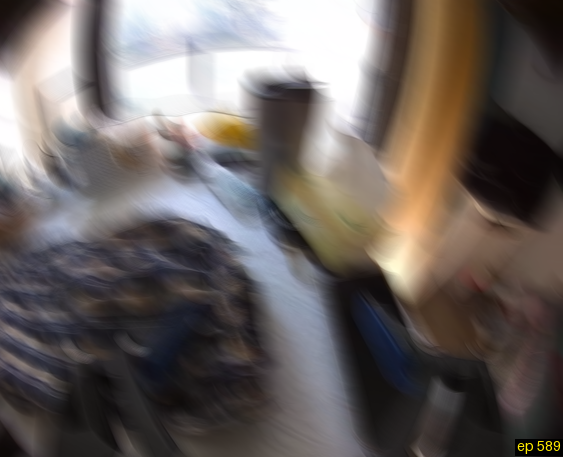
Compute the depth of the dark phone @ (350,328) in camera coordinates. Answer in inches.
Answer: 6.6 in
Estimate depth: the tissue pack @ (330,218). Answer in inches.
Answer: 7.8 in
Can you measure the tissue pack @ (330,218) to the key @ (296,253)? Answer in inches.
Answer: 2.3 in
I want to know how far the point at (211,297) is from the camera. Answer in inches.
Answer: 5.6 in
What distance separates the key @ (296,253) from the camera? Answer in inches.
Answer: 9.3 in
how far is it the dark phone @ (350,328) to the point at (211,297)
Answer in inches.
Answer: 4.6 in
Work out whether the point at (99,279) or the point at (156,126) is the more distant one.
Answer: The point at (156,126)
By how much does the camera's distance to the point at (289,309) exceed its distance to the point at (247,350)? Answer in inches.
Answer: 3.3 in
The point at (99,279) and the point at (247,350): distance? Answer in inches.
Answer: 5.5 in
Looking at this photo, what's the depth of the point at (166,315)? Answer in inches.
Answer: 5.2 in
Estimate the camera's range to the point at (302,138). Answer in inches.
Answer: 9.1 in
